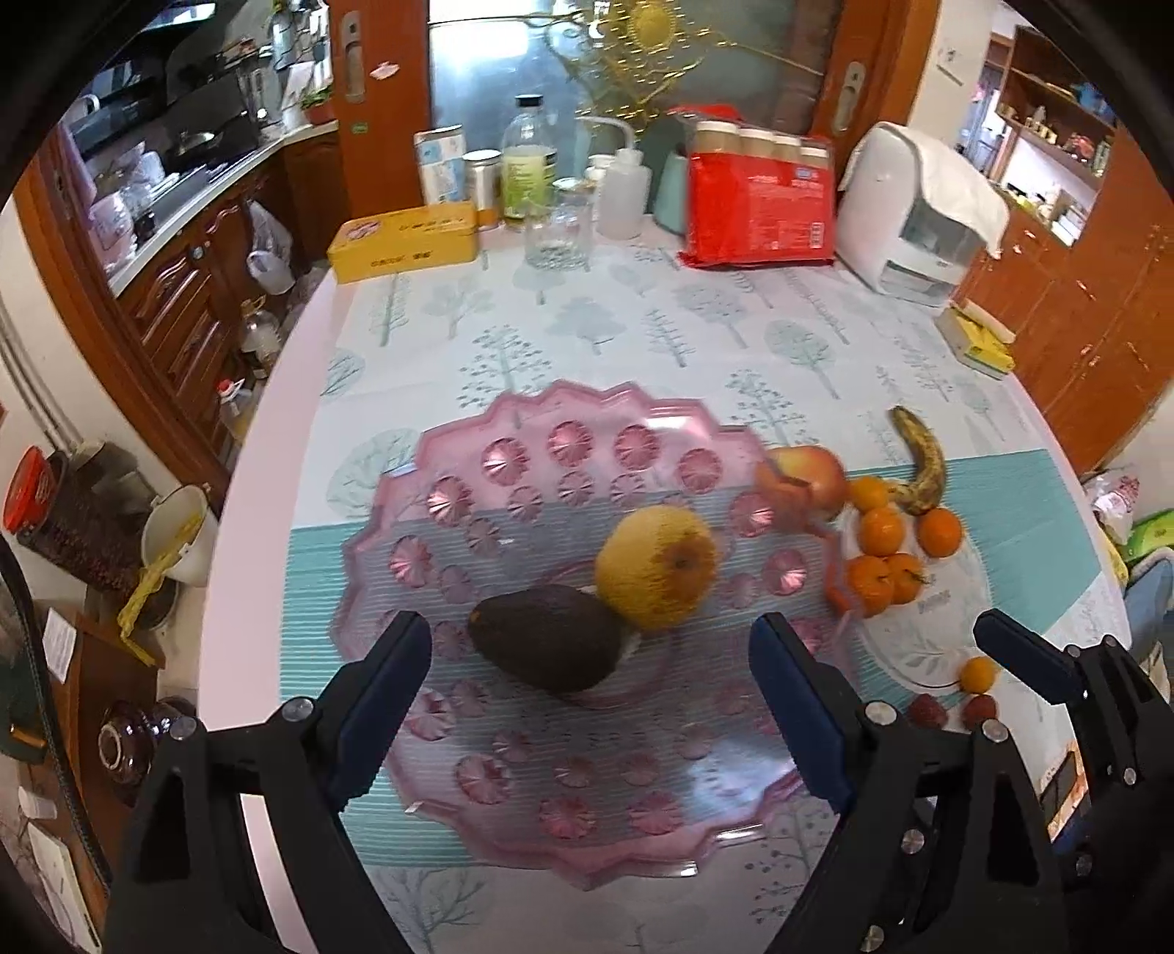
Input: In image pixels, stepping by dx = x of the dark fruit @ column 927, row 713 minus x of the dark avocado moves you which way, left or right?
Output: right
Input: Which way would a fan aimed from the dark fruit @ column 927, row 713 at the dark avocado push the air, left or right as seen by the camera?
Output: left
